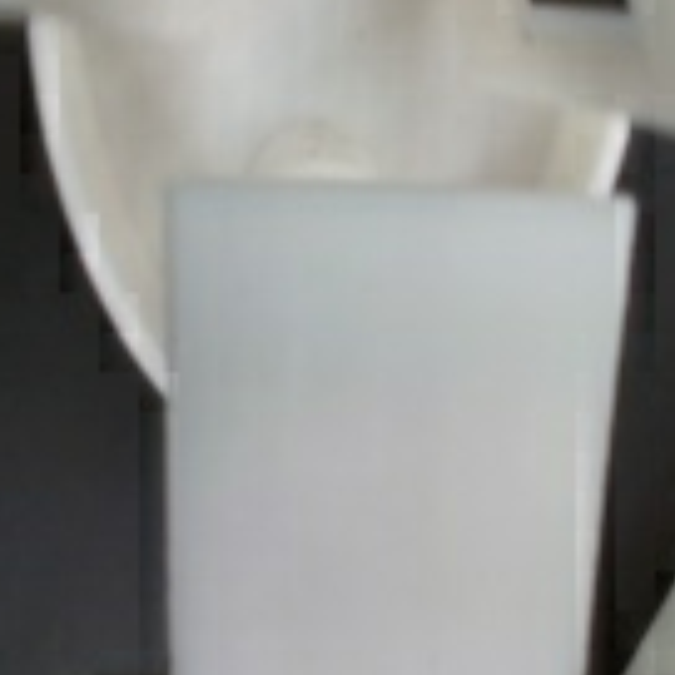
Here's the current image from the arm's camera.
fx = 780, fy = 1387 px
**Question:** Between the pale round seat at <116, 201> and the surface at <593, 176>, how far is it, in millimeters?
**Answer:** about 85 mm

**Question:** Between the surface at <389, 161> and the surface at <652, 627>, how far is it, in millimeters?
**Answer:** about 91 mm

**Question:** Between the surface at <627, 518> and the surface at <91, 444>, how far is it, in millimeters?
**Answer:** about 121 mm

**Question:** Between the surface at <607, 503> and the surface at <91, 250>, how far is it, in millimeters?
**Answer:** about 119 mm

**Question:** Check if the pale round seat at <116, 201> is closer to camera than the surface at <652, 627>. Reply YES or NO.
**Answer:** YES

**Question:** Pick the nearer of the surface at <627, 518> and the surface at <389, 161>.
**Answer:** the surface at <389, 161>

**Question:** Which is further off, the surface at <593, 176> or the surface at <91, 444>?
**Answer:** the surface at <91, 444>

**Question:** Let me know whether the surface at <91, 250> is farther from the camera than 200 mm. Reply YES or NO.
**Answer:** NO

